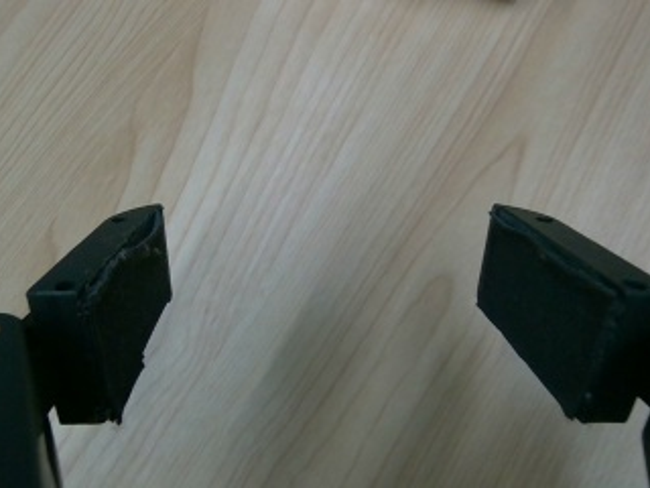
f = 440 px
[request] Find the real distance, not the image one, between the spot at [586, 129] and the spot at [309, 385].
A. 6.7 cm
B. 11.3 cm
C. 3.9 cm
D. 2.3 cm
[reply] B. 11.3 cm
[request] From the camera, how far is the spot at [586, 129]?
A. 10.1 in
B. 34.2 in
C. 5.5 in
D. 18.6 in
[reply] C. 5.5 in
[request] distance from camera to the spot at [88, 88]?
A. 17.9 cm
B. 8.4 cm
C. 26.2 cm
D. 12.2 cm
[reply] A. 17.9 cm
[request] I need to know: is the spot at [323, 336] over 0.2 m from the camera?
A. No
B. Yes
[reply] A. No
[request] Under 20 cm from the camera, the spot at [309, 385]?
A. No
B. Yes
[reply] B. Yes
